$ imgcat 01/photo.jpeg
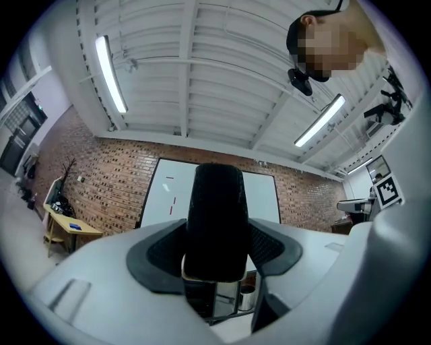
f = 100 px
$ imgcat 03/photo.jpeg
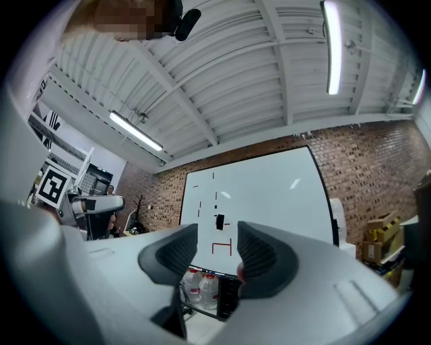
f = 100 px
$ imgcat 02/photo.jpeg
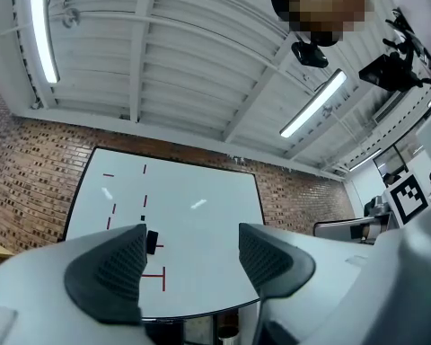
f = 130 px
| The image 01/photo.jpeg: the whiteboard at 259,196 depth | 90 cm |
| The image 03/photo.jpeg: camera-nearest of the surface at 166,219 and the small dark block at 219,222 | the small dark block at 219,222 |
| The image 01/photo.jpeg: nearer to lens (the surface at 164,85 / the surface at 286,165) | the surface at 164,85 |
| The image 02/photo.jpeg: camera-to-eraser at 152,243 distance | 56 cm |
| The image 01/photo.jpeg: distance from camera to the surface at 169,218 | 67 cm |
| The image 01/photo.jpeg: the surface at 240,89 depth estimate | 128 cm |
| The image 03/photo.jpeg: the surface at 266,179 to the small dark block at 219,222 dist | 46 cm |
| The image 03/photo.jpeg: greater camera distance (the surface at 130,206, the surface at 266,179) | the surface at 130,206 |
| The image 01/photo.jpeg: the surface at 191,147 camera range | 190 cm |
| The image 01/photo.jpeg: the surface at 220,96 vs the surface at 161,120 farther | the surface at 161,120 |
